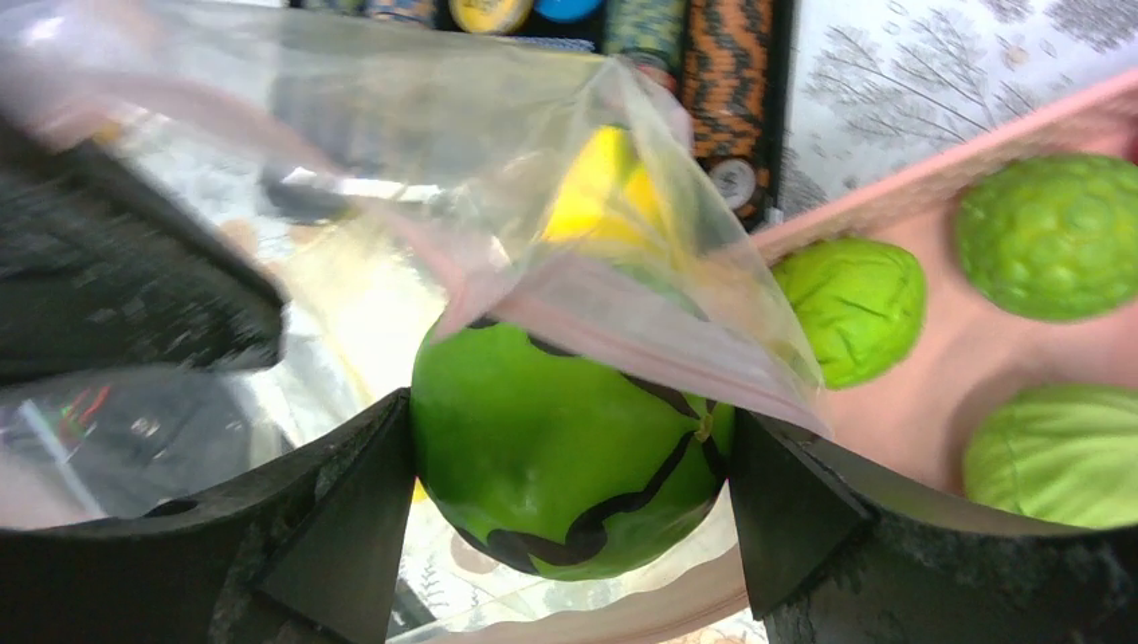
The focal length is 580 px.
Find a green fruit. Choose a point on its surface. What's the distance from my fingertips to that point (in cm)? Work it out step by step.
Where the fingertips would meet: pixel (571, 400), depth ≈ 14.9 cm
Green fruit: pixel (1048, 215), depth ≈ 22.4 cm
Forward = object depth − fingertip depth = 22.4 − 14.9 = 7.5 cm
Right of the fingertips ≈ 18.6 cm
Down from the fingertips ≈ -6.3 cm
Distance = √(forward² + right² + down²) = √(7.5² + 18.6² + (-6.3)²) = 21.0 cm
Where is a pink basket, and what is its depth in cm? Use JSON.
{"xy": [985, 354], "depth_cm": 28.5}
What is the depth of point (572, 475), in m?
0.112
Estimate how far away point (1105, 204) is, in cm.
21.7
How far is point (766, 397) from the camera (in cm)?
12.5
